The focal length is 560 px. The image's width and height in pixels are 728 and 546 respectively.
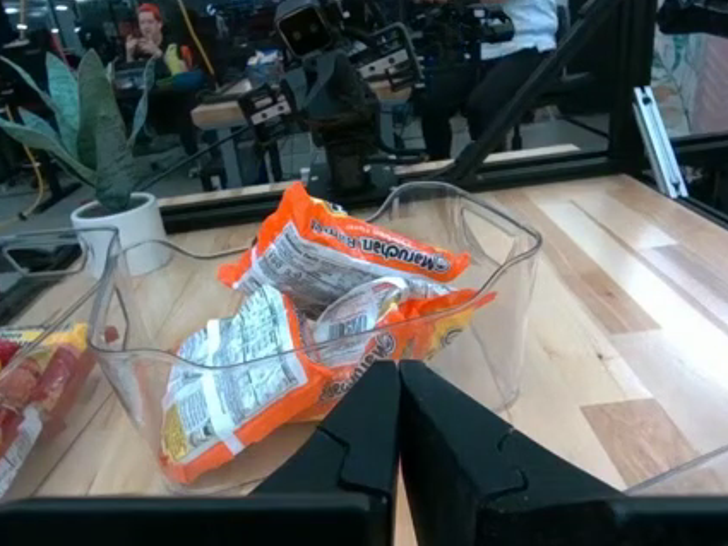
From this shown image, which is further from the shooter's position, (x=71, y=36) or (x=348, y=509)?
(x=71, y=36)

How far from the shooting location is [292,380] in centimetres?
30.7

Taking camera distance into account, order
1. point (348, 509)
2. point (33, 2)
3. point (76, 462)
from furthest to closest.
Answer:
point (33, 2) > point (76, 462) > point (348, 509)

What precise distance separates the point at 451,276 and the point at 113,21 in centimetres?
407.1

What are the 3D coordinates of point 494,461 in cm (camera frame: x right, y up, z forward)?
(1.5, -2.2, 6.6)

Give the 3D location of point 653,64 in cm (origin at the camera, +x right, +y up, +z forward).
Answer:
(36.9, 26.6, 72.5)

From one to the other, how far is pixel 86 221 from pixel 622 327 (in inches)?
21.03

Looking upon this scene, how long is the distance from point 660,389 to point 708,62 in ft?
11.559

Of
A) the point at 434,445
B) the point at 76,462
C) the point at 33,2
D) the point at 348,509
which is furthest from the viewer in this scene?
the point at 33,2

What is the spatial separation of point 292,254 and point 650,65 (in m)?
0.595

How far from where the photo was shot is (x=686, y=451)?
308 mm

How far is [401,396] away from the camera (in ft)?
0.291

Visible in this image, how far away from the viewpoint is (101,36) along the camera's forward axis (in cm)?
366.0

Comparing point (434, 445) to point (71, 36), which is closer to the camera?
point (434, 445)

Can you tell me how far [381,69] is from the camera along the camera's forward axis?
56.7cm

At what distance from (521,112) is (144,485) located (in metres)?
0.632

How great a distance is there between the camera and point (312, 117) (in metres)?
0.546

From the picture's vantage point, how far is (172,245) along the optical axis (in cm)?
69.5

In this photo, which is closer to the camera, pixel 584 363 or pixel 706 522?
pixel 706 522

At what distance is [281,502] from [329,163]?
0.711 m

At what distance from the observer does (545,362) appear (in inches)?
15.69

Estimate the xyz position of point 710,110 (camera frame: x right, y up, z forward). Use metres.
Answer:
(1.929, 0.906, 3.169)

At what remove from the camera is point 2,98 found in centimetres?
358.7
